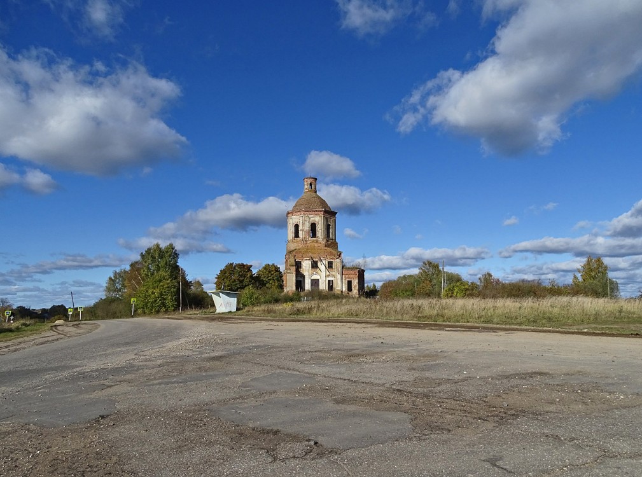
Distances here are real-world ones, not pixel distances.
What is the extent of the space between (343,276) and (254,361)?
57.6 m

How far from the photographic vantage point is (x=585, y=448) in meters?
5.28

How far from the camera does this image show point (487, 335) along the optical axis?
722 inches

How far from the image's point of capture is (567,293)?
5141cm

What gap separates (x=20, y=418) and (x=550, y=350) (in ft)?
38.4

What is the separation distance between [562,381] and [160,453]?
6.80 meters

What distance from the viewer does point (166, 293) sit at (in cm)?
6544

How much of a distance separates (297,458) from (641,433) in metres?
3.90

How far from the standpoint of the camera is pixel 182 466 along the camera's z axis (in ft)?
16.6

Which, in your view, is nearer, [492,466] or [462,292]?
[492,466]

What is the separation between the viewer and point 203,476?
15.8 ft

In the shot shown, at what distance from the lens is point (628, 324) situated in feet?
77.2

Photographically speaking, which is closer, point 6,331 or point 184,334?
point 184,334

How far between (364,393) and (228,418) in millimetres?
2376

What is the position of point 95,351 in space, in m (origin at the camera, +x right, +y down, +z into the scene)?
(-7.31, 3.66, 16.52)

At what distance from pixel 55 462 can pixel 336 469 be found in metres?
2.94

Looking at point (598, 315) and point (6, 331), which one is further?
point (6, 331)

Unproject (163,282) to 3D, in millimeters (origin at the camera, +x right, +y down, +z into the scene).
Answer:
(-20512, 5689, 66562)

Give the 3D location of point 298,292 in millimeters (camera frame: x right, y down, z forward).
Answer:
(-2860, 6905, 65500)

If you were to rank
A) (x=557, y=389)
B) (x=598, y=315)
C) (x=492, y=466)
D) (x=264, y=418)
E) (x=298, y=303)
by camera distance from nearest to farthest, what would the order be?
(x=492, y=466), (x=264, y=418), (x=557, y=389), (x=598, y=315), (x=298, y=303)

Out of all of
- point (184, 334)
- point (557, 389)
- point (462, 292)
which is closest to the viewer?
point (557, 389)

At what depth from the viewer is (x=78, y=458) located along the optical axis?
5.39 meters

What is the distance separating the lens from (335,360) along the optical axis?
479 inches
